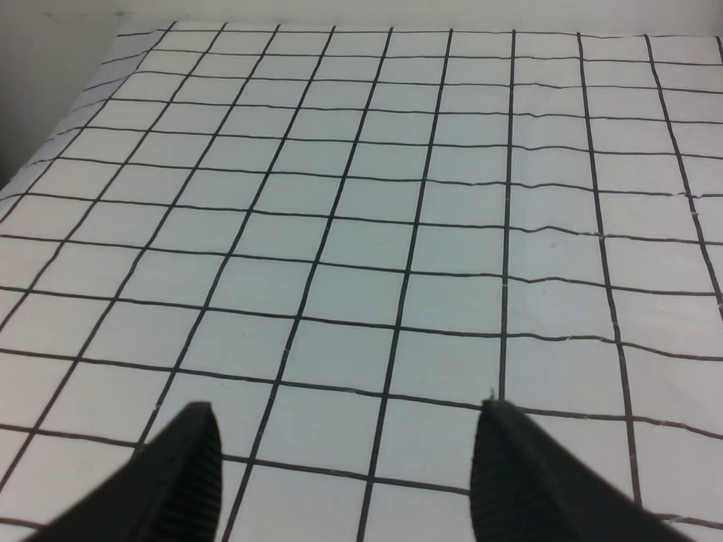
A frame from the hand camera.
Measured in 3D, the distance from pixel x=556, y=217 to pixel x=141, y=382 is 230 millimetres.
In camera coordinates, pixel x=556, y=217 has a depth of 374 millimetres.
Pixel x=602, y=150 is farther from the camera than pixel x=564, y=234 by 58 millimetres.
From the viewpoint of this photo, pixel x=464, y=513 is 249 millimetres away.
The distance from the camera to pixel x=141, y=382 is 300 millimetres.
